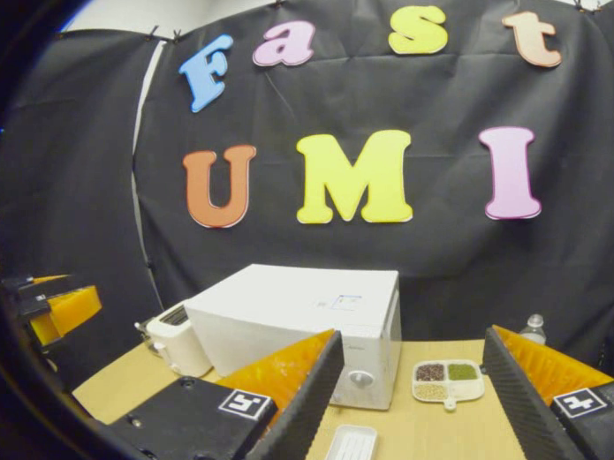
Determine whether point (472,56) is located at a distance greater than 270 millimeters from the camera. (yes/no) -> yes
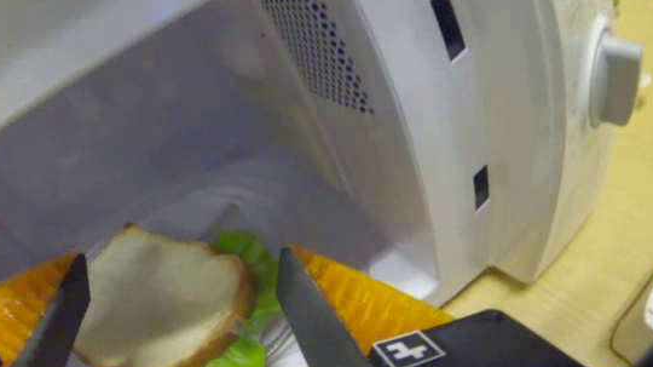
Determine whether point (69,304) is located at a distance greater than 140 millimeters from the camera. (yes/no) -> no
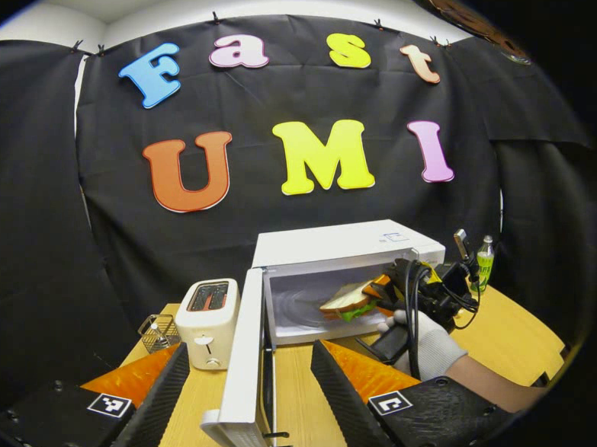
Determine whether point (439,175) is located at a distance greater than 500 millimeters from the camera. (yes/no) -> yes
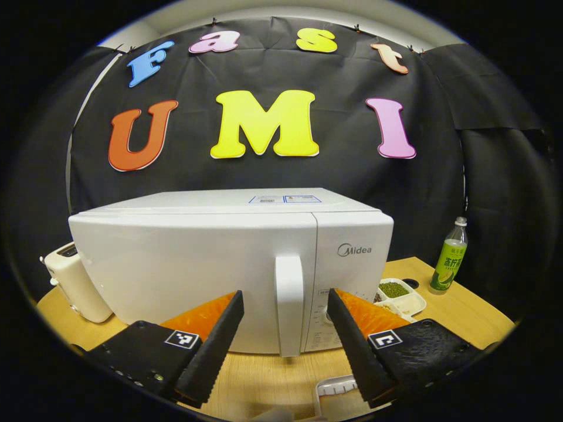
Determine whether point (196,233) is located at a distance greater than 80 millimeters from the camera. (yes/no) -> yes
